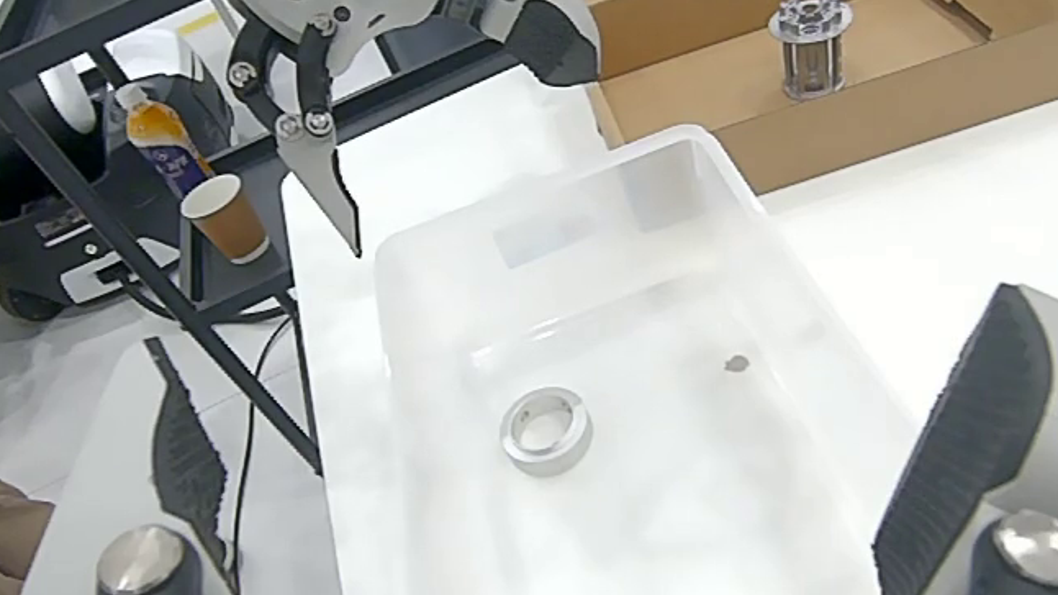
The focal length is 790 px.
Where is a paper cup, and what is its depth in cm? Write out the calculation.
Location: (220, 207)
Edge pixels: (205, 183), (246, 263)
Size in pixels = √((246 - 205)² + (263 - 183)²) = 90 px
Physical size ≈ 12.6 cm
Depth = focal length · physical size / size in pixels = 790 · 12.6 / 90 = 110.6 cm
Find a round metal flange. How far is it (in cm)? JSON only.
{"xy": [547, 430], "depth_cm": 42.8}
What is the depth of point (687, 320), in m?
0.456
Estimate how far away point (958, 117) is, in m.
0.508
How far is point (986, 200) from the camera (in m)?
0.460
